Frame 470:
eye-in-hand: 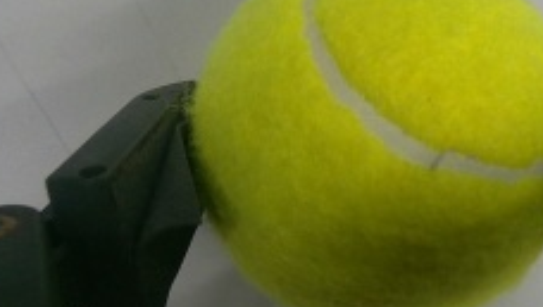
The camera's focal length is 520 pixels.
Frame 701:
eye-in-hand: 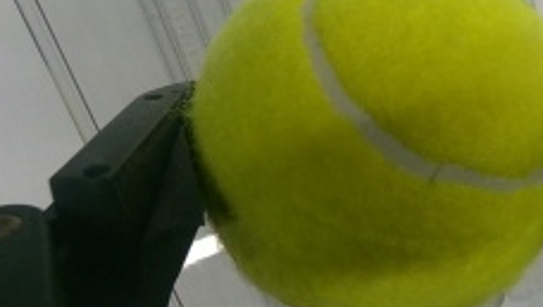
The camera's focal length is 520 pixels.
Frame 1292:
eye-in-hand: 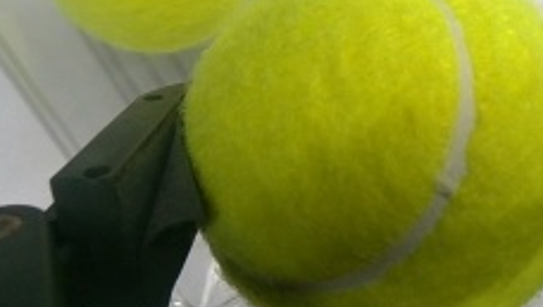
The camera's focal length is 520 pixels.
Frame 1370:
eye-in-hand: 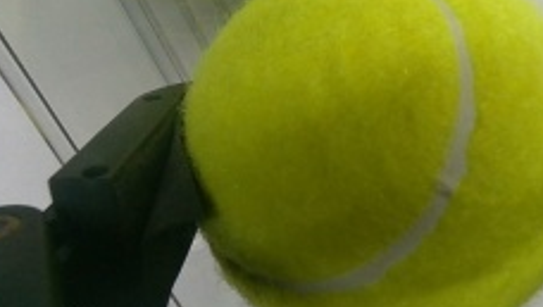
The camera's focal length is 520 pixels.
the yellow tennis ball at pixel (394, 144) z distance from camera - 7.4 centimeters
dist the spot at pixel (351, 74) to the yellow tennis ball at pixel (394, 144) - 1.2 centimeters
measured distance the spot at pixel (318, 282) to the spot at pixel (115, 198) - 3.4 centimeters
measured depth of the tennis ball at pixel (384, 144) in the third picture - 7.3 centimeters
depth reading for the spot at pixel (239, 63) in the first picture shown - 9.2 centimeters
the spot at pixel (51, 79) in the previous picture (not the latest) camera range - 22.8 centimeters
